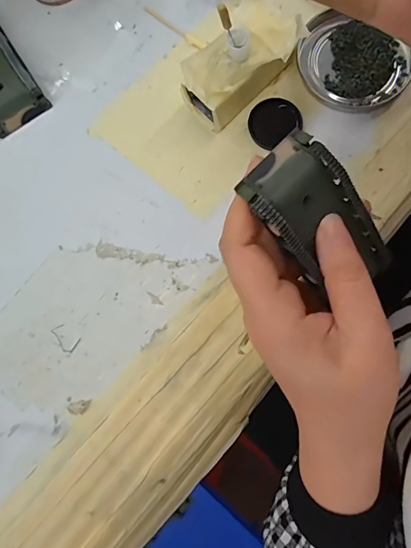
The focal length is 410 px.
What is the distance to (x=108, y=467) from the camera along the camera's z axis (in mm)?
260

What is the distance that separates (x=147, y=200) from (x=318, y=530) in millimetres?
216

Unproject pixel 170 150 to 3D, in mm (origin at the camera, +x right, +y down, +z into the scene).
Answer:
(-24, -86, 276)

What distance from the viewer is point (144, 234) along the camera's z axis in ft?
0.905

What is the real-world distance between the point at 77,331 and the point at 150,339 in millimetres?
48

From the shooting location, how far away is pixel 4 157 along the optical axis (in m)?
0.297

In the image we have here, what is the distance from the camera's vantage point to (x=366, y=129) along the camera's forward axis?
0.258 meters

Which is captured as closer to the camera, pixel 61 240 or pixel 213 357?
pixel 213 357

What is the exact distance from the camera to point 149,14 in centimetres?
28.7

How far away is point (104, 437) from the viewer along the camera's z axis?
26.1cm

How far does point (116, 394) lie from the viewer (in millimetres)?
267

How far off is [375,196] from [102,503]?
24.7 centimetres

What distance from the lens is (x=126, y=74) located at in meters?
0.288

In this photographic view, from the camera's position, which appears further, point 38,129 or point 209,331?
point 38,129

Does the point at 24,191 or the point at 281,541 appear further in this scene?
the point at 24,191

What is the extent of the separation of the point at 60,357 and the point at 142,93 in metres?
0.186

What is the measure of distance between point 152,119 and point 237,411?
0.201 metres

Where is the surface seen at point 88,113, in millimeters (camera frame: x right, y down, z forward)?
(-83, -116, 290)

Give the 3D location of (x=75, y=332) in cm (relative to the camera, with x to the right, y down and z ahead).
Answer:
(-8.2, 3.5, 27.9)

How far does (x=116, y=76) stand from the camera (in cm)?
28.9

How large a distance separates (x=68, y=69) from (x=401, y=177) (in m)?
0.249
